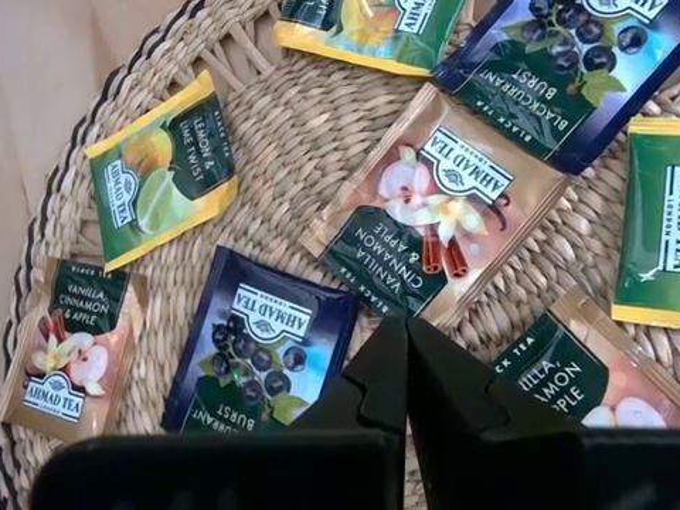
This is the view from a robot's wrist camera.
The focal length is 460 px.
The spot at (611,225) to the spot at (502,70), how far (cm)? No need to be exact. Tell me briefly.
Straight line: 6 cm.

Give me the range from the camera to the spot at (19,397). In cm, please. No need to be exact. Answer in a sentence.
It's roughly 21 cm from the lens.

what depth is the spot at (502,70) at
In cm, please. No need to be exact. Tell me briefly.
About 16 cm from the camera.

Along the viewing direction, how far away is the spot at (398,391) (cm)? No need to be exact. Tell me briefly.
7 cm from the camera.

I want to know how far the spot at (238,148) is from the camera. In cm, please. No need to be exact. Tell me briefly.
Close to 19 cm.

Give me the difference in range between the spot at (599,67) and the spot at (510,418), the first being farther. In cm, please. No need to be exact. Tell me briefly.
8 cm farther.

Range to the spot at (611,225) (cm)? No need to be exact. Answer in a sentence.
That's 14 cm.

